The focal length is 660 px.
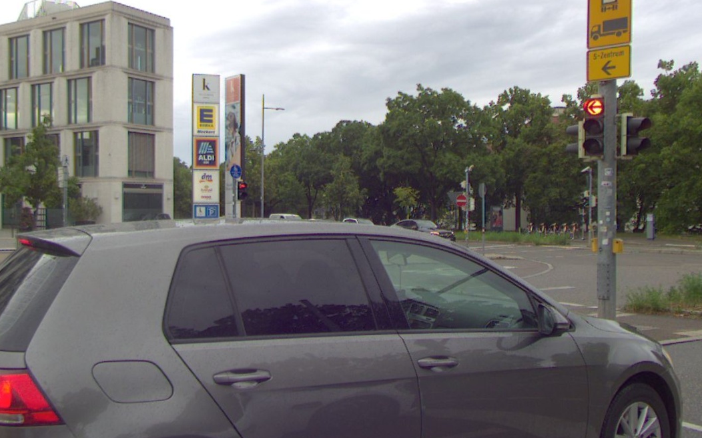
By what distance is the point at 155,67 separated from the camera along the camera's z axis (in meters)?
50.4

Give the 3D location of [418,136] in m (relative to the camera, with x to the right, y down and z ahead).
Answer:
(6.02, -7.21, 60.27)

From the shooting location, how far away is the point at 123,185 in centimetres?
4779

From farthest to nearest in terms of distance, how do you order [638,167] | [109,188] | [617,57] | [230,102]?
1. [638,167]
2. [109,188]
3. [230,102]
4. [617,57]

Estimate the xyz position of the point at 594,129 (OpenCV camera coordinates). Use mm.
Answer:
(19900, -7107, 56374)

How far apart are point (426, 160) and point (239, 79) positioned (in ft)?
100

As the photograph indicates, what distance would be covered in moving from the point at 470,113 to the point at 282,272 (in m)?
60.7

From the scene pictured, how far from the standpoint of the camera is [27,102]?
50.3 meters

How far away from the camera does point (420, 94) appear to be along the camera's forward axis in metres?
62.0

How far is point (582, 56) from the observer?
10.0m

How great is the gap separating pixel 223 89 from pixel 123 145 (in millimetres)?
12381

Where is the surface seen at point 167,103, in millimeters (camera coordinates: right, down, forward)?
(-14745, -8888, 51444)

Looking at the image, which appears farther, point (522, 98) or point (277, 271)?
point (522, 98)

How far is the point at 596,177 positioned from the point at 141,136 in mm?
36792

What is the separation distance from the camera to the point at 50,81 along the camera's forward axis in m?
48.9

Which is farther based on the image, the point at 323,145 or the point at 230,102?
the point at 323,145

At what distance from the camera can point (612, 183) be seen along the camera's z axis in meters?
55.9

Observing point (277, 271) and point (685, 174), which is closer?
point (277, 271)

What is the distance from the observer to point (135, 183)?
48805 mm

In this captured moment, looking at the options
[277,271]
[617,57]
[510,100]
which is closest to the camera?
[277,271]

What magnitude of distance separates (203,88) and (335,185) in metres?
23.1

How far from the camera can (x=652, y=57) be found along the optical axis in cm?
975

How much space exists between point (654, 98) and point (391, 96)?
2397cm
